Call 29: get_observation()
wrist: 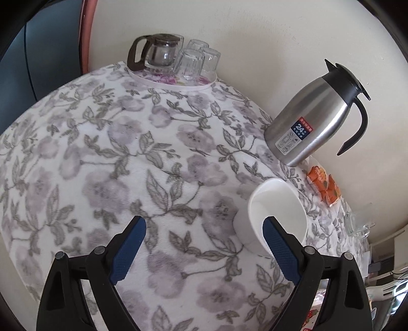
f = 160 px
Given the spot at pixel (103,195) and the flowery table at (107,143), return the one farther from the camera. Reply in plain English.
In this photo, of the spot at pixel (103,195) and the flowery table at (107,143), the more distant one is the flowery table at (107,143).
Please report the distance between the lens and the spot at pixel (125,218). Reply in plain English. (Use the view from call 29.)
The estimated depth of the spot at pixel (125,218) from the camera is 7.0 inches.
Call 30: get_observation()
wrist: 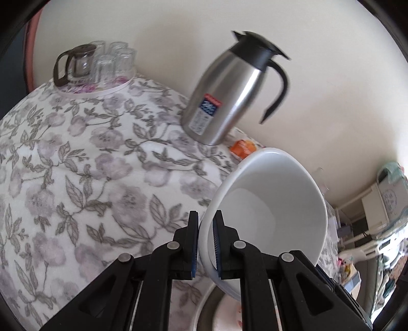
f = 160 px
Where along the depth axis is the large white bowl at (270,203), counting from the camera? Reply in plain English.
The large white bowl at (270,203) is at a depth of 6.0 inches.
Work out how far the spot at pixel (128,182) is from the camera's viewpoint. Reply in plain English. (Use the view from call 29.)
Relative to the camera, the spot at pixel (128,182) sits at a depth of 7.9 inches.
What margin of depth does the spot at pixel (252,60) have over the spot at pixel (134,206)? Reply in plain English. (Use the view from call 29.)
With the spot at pixel (134,206) set to zero depth, the spot at pixel (252,60) sits at 6.9 inches.
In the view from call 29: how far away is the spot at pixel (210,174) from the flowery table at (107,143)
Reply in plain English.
Measured in 3D, the distance from the flowery table at (107,143) to the spot at pixel (210,174) is 7.0 inches.
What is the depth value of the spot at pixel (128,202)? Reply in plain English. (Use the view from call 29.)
The camera's distance to the spot at pixel (128,202) comes out to 7.4 inches.
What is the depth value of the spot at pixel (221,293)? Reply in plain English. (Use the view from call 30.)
The spot at pixel (221,293) is at a depth of 6.4 inches.
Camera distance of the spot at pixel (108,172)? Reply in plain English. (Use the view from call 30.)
Seen from the camera, the spot at pixel (108,172) lies at a depth of 8.9 inches.
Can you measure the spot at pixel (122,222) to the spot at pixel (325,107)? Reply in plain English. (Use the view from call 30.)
The distance from the spot at pixel (122,222) to the spot at pixel (325,107) is 23.4 inches.
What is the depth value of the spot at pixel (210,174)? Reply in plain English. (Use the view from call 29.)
From the lens, the spot at pixel (210,174) is about 9.8 inches away.
